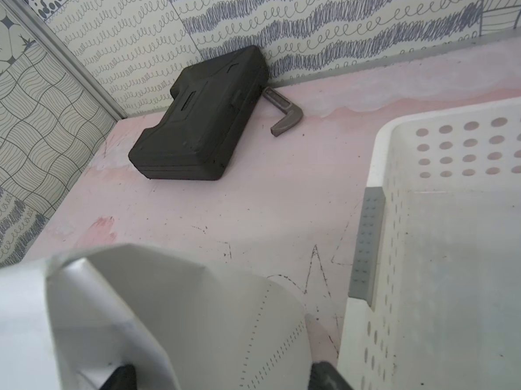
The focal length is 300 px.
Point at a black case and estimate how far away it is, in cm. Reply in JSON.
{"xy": [184, 149], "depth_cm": 42.9}
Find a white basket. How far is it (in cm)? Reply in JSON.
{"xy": [494, 340], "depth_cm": 20.0}
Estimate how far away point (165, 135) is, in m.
0.483
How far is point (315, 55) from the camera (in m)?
0.474
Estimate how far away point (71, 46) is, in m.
0.733
